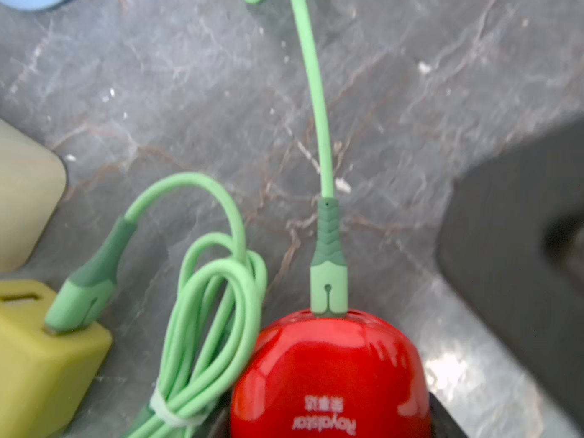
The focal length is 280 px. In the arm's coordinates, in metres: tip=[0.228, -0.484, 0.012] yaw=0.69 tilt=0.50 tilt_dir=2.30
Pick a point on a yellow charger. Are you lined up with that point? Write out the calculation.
Yellow charger: at (9, 362)
Going straight down, the gripper lands at: (329, 402)
Offset right in the image ≈ -0.090 m
Offset up in the image ≈ 0.018 m
Image right, in the arm's axes = (cos(yaw), sin(yaw)) = (cos(0.69), sin(0.69)) = (0.771, 0.637)
Image up, in the arm's axes = (-sin(yaw), cos(yaw)) = (-0.637, 0.771)
Move = offset right × image right + offset up × image up = -0.090 × (0.771, 0.637) + 0.018 × (-0.637, 0.771) = (-0.081, -0.043) m
New position = tip + move = (0.228, -0.484) + (-0.081, -0.043) = (0.147, -0.527) m
Distance to move = √((-0.081)² + (-0.043)²) = 0.092 m
Lined up (within 0.02 m)? 0.092 ≥ 0.02, so no
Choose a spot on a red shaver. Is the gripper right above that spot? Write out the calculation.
Red shaver: at (329, 381)
Going straight down, the gripper lands at: (329, 402)
Offset right in the image ≈ 0.001 m
Offset up in the image ≈ 0.019 m
Image right, in the arm's axes = (cos(yaw), sin(yaw)) = (cos(0.69), sin(0.69)) = (0.771, 0.637)
Image up, in the arm's axes = (-sin(yaw), cos(yaw)) = (-0.637, 0.771)
Move = offset right × image right + offset up × image up = 0.001 × (0.771, 0.637) + 0.019 × (-0.637, 0.771) = (-0.011, 0.015) m
New position = tip + move = (0.228, -0.484) + (-0.011, 0.015) = (0.217, -0.469) m
Distance to move = √((-0.011)² + 0.015²) = 0.019 m
Lined up (within 0.02 m)? 0.019 < 0.02, so yes
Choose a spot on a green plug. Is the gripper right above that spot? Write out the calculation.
Green plug: at (329, 276)
Going straight down, the gripper lands at: (329, 402)
Offset right in the image ≈ 0.000 m
Offset up in the image ≈ 0.041 m
Image right, in the arm's axes = (cos(yaw), sin(yaw)) = (cos(0.69), sin(0.69)) = (0.771, 0.637)
Image up, in the arm's axes = (-sin(yaw), cos(yaw)) = (-0.637, 0.771)
Move = offset right × image right + offset up × image up = 0.000 × (0.771, 0.637) + 0.041 × (-0.637, 0.771) = (-0.026, 0.032) m
New position = tip + move = (0.228, -0.484) + (-0.026, 0.032) = (0.202, -0.452) m
Distance to move = √((-0.026)² + 0.032²) = 0.041 m
Lined up (within 0.02 m)? 0.041 ≥ 0.02, so no
